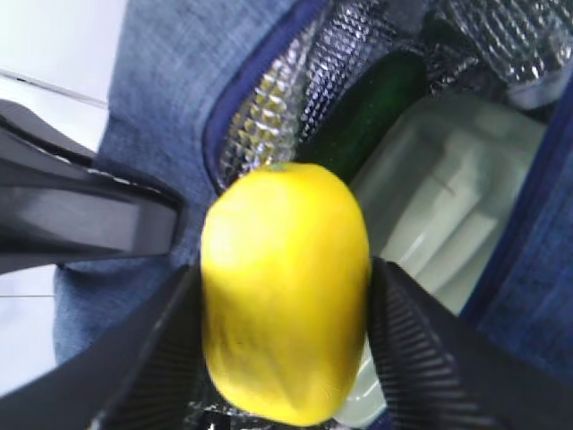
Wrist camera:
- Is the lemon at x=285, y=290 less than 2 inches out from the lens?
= Nope.
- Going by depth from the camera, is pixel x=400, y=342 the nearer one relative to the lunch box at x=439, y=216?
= Yep.
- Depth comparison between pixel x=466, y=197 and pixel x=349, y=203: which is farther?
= pixel x=466, y=197
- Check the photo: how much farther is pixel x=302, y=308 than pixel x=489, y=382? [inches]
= 1.3
